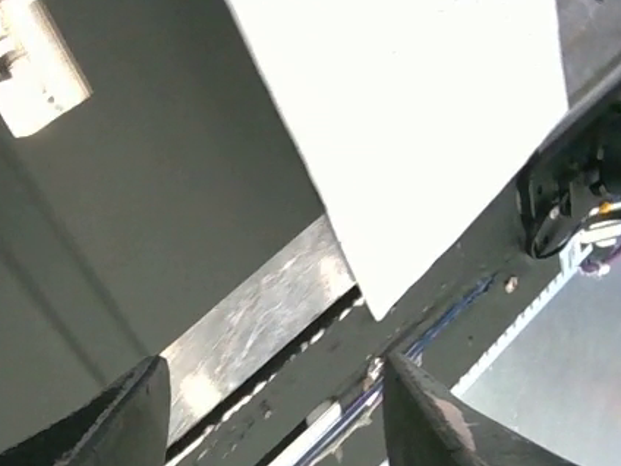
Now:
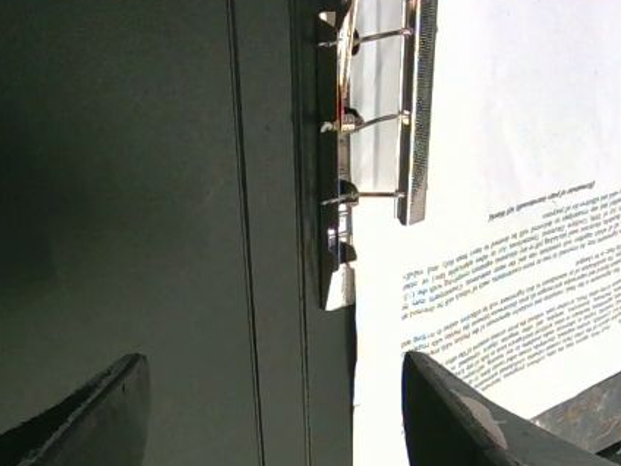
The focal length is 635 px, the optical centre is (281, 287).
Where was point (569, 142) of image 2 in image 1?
out of view
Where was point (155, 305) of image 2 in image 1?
out of view
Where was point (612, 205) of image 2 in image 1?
out of view
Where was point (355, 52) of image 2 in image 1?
out of view
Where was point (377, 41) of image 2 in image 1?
out of view
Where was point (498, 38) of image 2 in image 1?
out of view
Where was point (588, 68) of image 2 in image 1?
out of view
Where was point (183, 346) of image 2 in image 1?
out of view
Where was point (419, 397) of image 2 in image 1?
on the gripper
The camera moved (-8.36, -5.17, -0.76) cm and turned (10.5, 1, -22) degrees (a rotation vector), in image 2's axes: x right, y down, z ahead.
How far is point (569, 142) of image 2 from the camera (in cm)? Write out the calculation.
In image 1: out of view, so can't triangulate
Depth ≈ 26.8 cm
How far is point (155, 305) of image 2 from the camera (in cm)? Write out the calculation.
In image 1: out of view, so can't triangulate
Depth ≈ 19.2 cm
